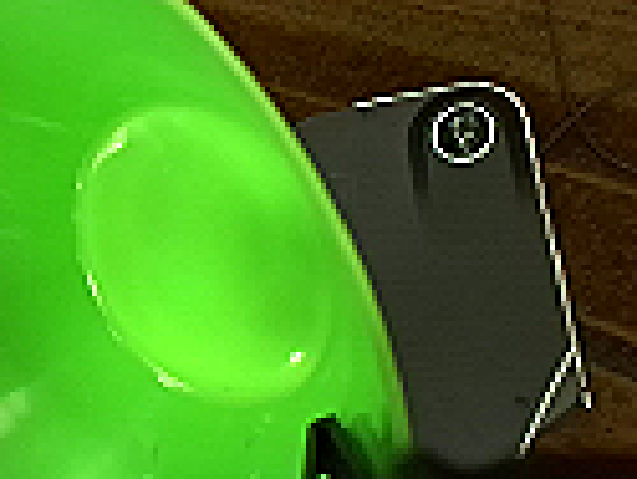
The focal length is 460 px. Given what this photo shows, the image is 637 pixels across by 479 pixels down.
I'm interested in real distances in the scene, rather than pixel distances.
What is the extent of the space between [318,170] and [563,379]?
0.294 meters

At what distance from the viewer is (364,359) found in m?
0.121

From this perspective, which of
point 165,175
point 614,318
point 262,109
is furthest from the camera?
point 614,318

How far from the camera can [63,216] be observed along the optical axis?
169mm

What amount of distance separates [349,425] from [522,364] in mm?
348

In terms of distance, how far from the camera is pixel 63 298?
17.4 centimetres

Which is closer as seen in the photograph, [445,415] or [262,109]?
[262,109]

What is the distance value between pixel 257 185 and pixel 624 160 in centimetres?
65.7

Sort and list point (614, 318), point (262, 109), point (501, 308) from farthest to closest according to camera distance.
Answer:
point (614, 318), point (501, 308), point (262, 109)

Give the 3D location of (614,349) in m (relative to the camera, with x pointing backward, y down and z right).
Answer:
(-0.634, 0.144, 0.386)

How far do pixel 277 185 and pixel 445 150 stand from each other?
1.090ft

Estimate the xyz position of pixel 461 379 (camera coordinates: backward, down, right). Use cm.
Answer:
(-42.0, 12.5, 12.6)

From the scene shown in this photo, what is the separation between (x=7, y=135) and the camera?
149mm

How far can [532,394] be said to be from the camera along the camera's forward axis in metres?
0.421

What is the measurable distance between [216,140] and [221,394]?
0.093 m

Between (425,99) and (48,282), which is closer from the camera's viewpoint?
(48,282)

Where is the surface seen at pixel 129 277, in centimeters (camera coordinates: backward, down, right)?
(-17.1, 1.5, -7.2)

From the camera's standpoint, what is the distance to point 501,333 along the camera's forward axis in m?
0.417

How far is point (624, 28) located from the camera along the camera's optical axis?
2.130 feet

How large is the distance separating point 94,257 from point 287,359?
0.277 ft

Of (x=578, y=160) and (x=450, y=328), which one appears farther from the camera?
(x=578, y=160)

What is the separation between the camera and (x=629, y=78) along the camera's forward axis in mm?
644

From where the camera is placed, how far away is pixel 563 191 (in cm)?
65.9
